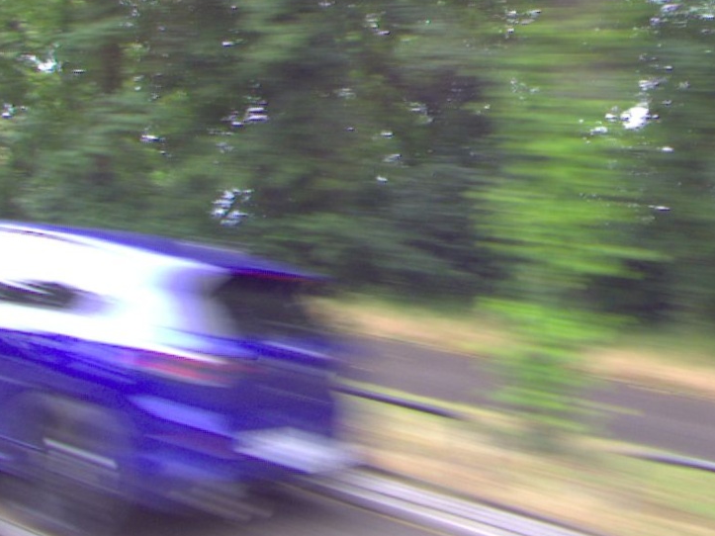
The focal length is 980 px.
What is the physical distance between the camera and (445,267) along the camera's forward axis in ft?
54.2

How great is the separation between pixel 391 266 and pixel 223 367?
11282 mm

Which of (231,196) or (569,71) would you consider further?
(231,196)

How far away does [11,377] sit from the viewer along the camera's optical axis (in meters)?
5.07

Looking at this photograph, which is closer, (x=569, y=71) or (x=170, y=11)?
(x=569, y=71)

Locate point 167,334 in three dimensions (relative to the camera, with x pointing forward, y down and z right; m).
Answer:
(4.73, 0.30, -0.88)

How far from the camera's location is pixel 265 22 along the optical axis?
15.0m

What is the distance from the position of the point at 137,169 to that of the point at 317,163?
10.3 m

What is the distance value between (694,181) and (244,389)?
369 inches

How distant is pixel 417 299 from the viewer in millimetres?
16994

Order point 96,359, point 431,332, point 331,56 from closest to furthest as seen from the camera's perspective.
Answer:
point 96,359 → point 431,332 → point 331,56

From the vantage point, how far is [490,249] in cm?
1744

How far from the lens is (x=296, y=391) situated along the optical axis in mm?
5100

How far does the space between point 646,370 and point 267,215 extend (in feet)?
23.9

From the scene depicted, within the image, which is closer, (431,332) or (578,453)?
(578,453)

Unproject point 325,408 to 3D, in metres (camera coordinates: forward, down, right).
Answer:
(5.32, 0.73, -0.16)

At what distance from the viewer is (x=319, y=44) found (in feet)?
51.0

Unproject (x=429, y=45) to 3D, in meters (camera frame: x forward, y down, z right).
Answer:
(12.89, -2.82, 0.98)

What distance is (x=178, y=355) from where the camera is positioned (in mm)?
4638

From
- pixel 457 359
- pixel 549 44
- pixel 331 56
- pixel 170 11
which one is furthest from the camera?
pixel 170 11

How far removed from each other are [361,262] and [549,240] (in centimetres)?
889

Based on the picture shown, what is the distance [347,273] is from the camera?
15899mm

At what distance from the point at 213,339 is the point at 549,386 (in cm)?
300
